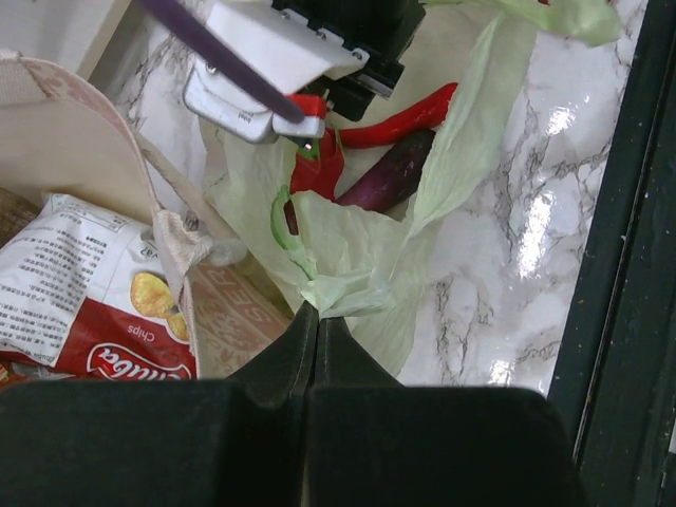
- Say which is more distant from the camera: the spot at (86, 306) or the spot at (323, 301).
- the spot at (86, 306)
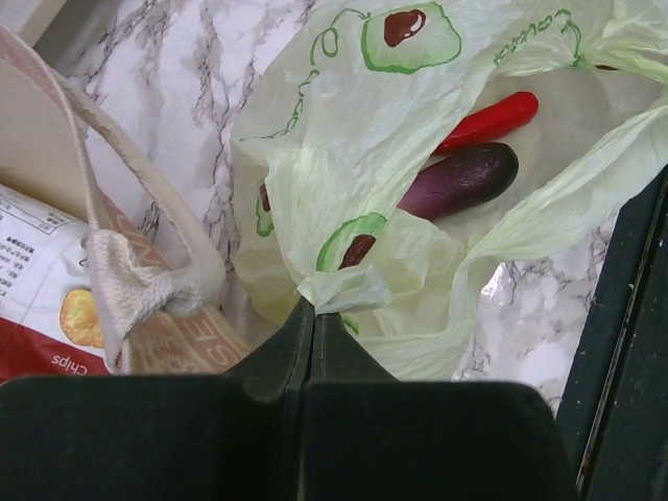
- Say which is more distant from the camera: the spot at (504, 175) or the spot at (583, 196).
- the spot at (504, 175)
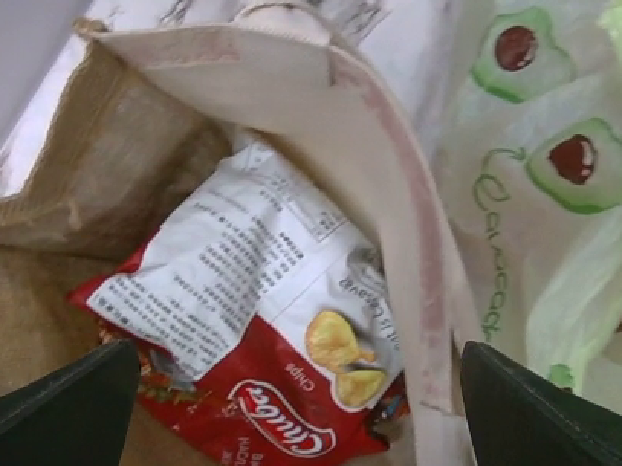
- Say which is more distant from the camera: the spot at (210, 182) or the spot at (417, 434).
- the spot at (210, 182)
